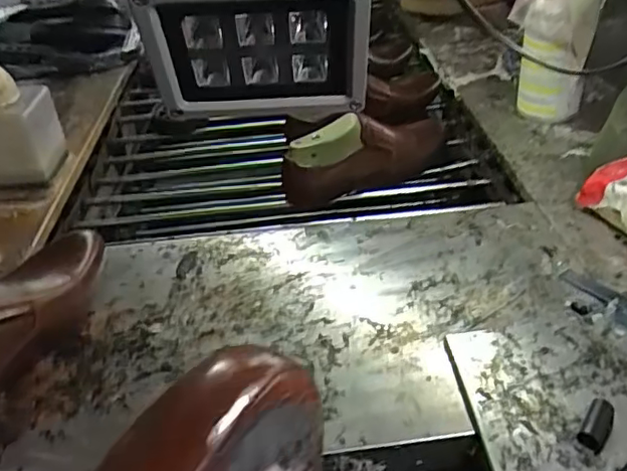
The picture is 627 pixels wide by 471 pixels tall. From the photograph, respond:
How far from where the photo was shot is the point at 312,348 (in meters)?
0.52

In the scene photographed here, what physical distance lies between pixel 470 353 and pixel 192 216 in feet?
1.62

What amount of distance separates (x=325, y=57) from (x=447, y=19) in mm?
1068

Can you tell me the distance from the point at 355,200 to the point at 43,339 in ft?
1.43

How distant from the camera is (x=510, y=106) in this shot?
0.89 m

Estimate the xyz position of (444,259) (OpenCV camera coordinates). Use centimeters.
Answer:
(13.6, 2.5, 61.1)

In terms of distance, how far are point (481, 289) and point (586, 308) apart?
0.309 feet

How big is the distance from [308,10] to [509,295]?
1.185ft

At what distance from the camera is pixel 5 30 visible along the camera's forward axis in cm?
128.2

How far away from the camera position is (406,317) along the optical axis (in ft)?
1.79

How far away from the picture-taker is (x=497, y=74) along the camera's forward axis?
1011 mm

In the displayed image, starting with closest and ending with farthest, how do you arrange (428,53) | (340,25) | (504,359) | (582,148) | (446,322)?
(340,25) < (504,359) < (446,322) < (582,148) < (428,53)

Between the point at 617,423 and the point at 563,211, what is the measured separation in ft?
0.99

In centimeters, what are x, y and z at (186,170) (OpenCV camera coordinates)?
(-19.8, -10.1, 94.0)

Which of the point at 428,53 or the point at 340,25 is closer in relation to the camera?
the point at 340,25

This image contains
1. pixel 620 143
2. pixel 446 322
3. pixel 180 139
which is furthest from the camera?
pixel 180 139

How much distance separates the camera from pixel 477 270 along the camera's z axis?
589 millimetres

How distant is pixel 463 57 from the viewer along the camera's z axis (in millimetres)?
1131

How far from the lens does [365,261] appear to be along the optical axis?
0.62m

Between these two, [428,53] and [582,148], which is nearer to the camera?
[582,148]

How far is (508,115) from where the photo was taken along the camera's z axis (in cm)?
88.3

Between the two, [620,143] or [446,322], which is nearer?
[446,322]

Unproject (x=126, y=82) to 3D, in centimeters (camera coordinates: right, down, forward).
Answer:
(-38.2, -31.3, 123.1)
